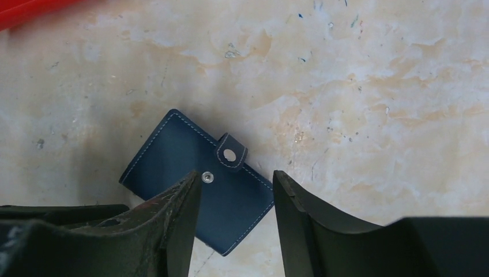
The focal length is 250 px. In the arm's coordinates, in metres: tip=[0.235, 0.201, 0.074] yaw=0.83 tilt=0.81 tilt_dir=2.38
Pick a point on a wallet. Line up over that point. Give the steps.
Wallet: at (180, 150)
Where the gripper would land: (238, 166)
Gap right in the image ~ -0.043 m
Gap up in the image ~ 0.010 m
Image right, in the arm's axes = (cos(yaw), sin(yaw)) = (cos(0.83), sin(0.83)) = (0.675, 0.738)
Image up, in the arm's axes = (-sin(yaw), cos(yaw)) = (-0.738, 0.675)
Move = gap right * image right + gap up * image up = -0.043 * (0.675, 0.738) + 0.010 * (-0.738, 0.675) = (-0.036, -0.025) m
Target = tip + move = (0.235, 0.201) + (-0.036, -0.025) = (0.199, 0.176) m
Distance to move = sqrt((-0.036)**2 + (-0.025)**2) = 0.044 m
Lined up before the move (within 0.02 m)? 0.044 >= 0.02, so no
